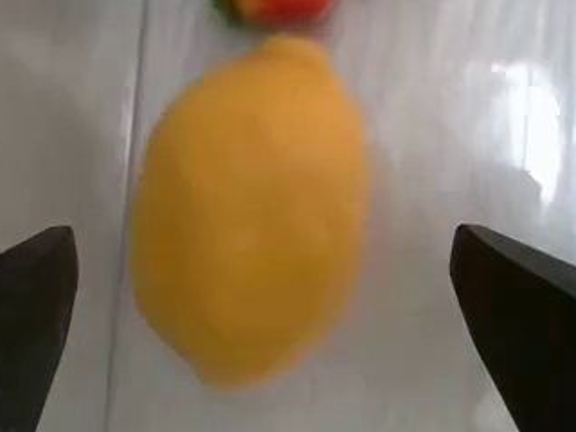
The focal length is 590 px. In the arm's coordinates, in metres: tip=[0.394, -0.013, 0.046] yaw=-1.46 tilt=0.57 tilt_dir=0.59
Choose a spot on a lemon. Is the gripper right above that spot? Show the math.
Lemon: pixel (251, 204)
Spot straight below the gripper: (263, 256)
Gap right in the image ≈ -0.001 m
Gap up in the image ≈ 0.010 m
Image right, in the arm's axes = (cos(yaw), sin(yaw)) = (cos(-1.46), sin(-1.46)) = (0.111, -0.994)
Image up, in the arm's axes = (-sin(yaw), cos(yaw)) = (0.994, 0.111)
Move = gap right × image right + gap up × image up = -0.001 × (0.111, -0.994) + 0.010 × (0.994, 0.111) = (0.010, 0.002) m
New position = tip + move = (0.394, -0.013) + (0.010, 0.002) = (0.404, -0.011) m
Length of the move = √(0.010² + 0.002²) = 0.010 m
Lined up (within 0.02 m)? 0.010 < 0.02, so yes
